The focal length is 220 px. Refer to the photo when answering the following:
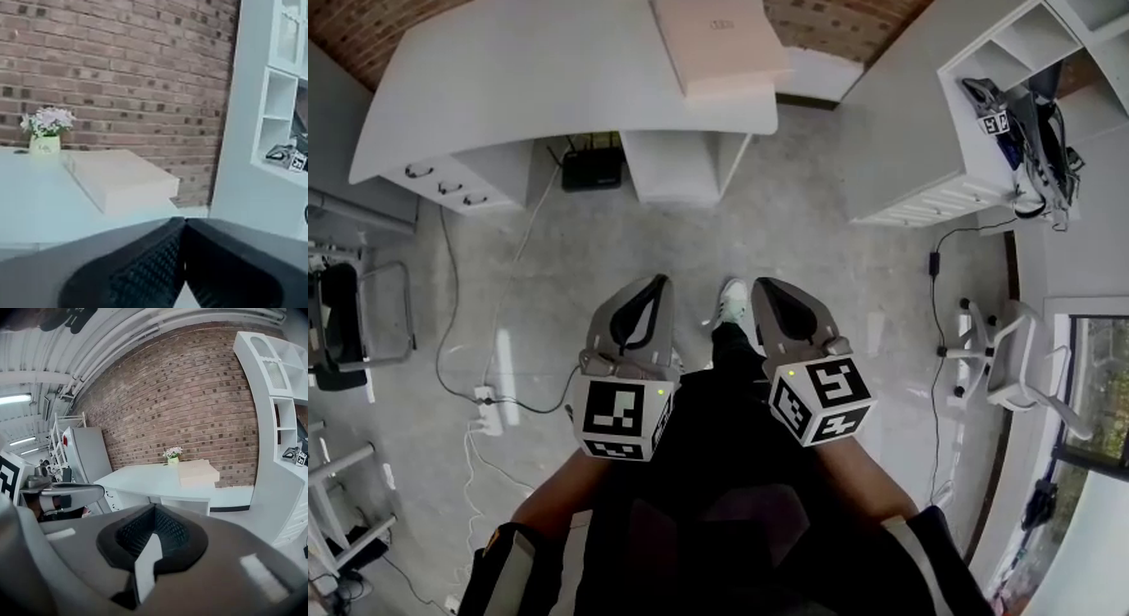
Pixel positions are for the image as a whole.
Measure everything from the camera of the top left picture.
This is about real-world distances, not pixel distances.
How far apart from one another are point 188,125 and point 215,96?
0.805 ft

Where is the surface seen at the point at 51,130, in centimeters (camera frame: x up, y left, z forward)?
(8.2, 38.9, 80.1)

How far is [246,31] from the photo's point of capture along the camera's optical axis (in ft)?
3.301

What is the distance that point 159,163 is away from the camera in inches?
46.75

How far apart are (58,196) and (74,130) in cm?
45.5

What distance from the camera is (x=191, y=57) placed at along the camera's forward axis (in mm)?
1070

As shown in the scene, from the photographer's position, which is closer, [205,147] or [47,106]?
[47,106]

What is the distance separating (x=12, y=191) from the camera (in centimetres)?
56.3

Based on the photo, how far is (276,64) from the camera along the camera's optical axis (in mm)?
918

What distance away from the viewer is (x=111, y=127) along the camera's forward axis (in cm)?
102.6

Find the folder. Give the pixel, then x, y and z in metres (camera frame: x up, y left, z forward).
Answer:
(124, 176), at (-0.064, 0.084, 0.623)

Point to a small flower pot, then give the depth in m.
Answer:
[48,125], 0.781 m

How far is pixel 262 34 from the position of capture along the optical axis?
35.84 inches

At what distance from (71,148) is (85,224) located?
56.8cm

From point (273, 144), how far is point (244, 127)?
0.239 m

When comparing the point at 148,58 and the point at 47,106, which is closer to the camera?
the point at 47,106

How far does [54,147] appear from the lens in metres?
0.851

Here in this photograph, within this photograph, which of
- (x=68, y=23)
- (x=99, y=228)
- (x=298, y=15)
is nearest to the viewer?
(x=99, y=228)

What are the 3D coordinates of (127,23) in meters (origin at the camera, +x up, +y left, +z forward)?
(0.594, 0.137, 0.898)
